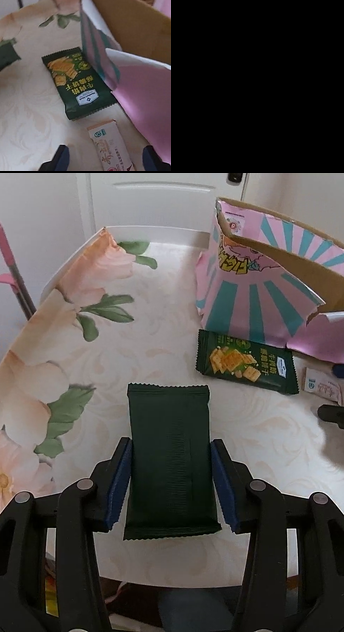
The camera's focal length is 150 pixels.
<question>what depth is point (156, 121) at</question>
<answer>0.105 m.</answer>
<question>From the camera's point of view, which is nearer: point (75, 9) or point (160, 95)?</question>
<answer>Point (160, 95).</answer>
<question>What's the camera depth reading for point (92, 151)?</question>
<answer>0.125 m.</answer>
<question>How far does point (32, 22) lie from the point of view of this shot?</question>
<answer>0.248 m.</answer>
